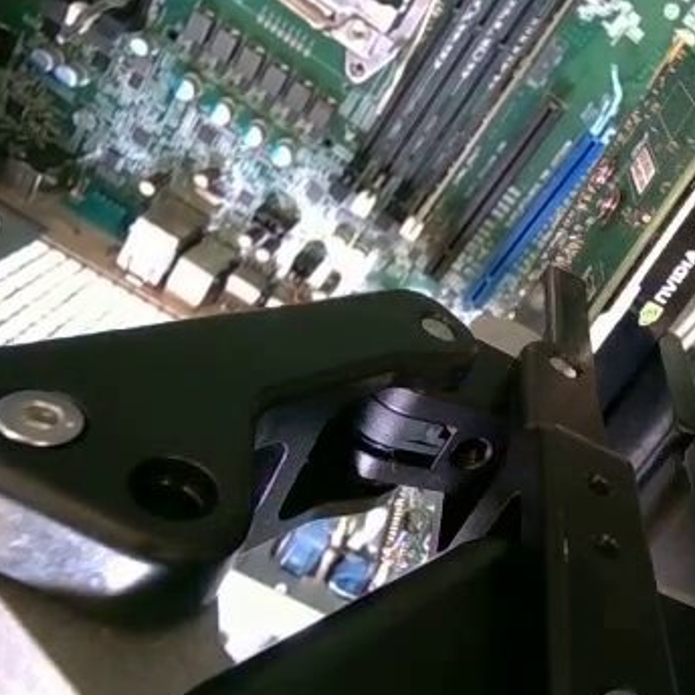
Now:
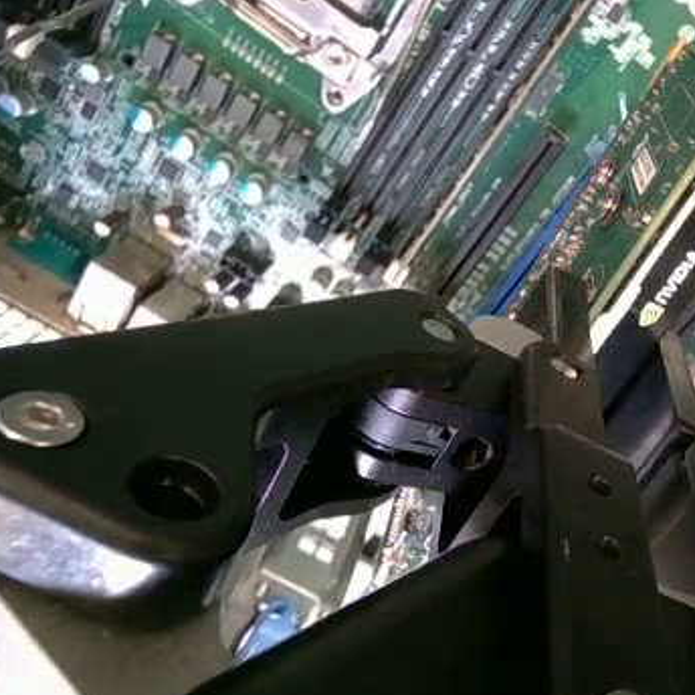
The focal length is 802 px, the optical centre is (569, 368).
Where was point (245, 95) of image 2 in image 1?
[276, 67]
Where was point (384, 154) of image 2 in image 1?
[401, 120]
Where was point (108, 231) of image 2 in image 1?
[152, 190]
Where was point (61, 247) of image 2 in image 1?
[109, 206]
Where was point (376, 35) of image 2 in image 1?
[395, 12]
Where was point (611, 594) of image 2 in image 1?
on the gripper
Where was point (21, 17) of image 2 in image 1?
out of view
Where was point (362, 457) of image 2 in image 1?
on the gripper
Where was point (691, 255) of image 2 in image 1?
moved
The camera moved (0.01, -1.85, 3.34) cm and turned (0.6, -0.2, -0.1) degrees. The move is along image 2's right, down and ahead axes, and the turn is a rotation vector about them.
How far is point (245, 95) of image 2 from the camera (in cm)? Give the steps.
Match in image 1: (276, 67)
Lens distortion: small
Corrected for the turn = (276, 67) rotated by (-0.6, 0.2, 0.1) degrees = (281, 76)
Disparity in x = 281 − 245 = 36 px
Pixels from centre = 281 − 569 = -288 px
Depth = (focal length × move right − pixels from centre × move ahead) / disparity = (802 × 0.01 − (-288) × 3.34) / 36 = (8.02 − (-961.92)) / 36 = 969.94 / 36 = 26.9 cm
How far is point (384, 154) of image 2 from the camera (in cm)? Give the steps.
Match in image 1: (401, 120)
Lens distortion: small
Corrected for the turn = (401, 120) rotated by (-0.6, 0.2, 0.1) degrees = (405, 129)
Disparity in y = 129 − 154 = -25 px
Pixels from centre = 129 − 368 = -239 px
Depth = (focal length × move down − pixels from centre × move ahead) / disparity = (802 × (-1.85) − (-239) × 3.34) / (-25) = (-1483.7 − (-798.26)) / (-25) = -685.44 / (-25) = 27.4 cm
